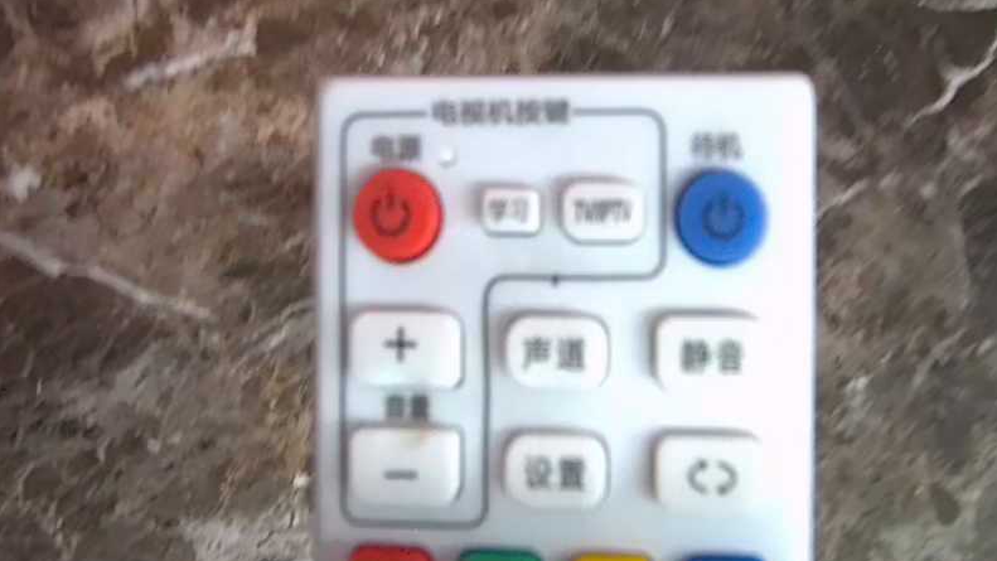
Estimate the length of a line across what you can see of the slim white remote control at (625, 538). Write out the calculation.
True size ≈ 4.7 cm
Edges: (318, 538), (812, 538)
Size in the image = 812 − 318 = 494 px
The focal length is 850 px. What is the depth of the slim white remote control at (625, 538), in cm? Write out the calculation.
Depth = focal length × true size / size in the image = 850 × 4.7 / 494 = 8.1 cm
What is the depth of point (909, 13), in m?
0.464
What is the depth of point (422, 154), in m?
0.081
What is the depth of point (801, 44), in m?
0.414
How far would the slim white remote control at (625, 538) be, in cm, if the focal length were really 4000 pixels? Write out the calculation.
Depth = focal length × true size / size in the image = 4000 × 4.7 / 494 = 38.1 cm
